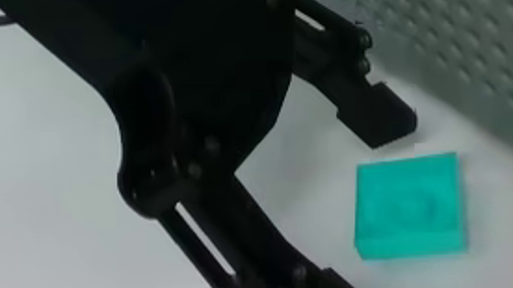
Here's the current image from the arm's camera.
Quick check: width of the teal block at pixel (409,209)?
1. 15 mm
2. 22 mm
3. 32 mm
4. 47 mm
3

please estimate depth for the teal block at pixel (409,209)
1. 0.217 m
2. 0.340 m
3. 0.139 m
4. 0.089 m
2

